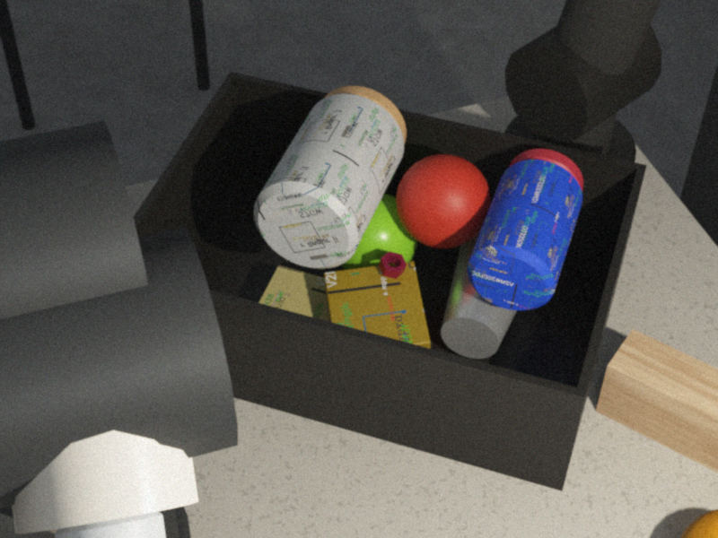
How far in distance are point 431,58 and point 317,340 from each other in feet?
6.283

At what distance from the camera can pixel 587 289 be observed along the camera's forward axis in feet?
3.613

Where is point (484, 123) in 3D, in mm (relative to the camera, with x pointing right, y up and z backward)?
(128, 149, -1261)

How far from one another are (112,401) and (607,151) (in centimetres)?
75.4

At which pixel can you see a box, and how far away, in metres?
(378, 303), 1.014 metres

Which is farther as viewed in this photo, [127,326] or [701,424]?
[701,424]

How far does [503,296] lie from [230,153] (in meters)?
0.322

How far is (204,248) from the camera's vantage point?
1129 mm

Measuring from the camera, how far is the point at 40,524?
53.0cm

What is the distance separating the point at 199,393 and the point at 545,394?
0.403 meters

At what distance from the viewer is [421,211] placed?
101.3 cm

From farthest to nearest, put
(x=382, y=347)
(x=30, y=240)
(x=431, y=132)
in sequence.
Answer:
(x=431, y=132) > (x=382, y=347) > (x=30, y=240)

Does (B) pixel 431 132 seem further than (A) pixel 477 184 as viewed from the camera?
Yes

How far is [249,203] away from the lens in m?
1.171

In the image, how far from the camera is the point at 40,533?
2.579 feet

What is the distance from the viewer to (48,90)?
2664 millimetres

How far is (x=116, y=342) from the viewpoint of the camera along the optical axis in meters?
0.527

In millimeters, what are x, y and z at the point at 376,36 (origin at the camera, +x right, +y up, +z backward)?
(40, 531, -2812)
